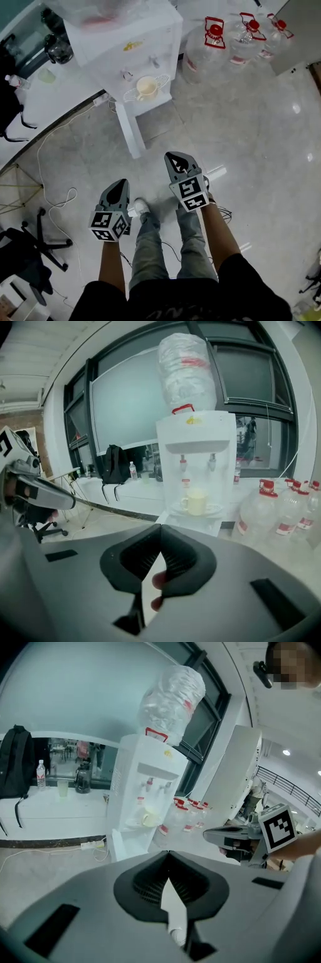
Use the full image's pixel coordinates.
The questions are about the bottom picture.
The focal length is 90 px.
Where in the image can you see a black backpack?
[6,767]

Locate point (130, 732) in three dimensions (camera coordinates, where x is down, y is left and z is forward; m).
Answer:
(-0.664, 0.289, 0.760)

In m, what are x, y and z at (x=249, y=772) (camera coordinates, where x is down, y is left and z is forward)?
(-0.457, -1.306, 1.024)

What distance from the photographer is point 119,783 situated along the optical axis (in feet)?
1.407

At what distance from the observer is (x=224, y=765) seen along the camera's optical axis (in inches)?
46.22

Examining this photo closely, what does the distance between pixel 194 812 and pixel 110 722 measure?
124.2cm

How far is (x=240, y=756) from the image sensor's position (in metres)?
0.978

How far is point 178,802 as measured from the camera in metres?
0.905

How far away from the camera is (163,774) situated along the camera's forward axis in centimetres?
45.4

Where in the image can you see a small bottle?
(41, 775)

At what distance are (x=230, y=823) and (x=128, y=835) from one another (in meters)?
2.259

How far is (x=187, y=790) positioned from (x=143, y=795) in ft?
4.367

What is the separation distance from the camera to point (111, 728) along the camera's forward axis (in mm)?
658

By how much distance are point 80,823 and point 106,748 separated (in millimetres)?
758

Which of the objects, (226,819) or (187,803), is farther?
(226,819)

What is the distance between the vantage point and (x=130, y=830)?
48.2cm

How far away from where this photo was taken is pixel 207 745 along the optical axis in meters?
1.304

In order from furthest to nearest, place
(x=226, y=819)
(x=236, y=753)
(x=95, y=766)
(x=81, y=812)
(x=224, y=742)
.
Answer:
(x=226, y=819), (x=224, y=742), (x=236, y=753), (x=95, y=766), (x=81, y=812)

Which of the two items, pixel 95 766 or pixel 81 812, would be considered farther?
pixel 95 766
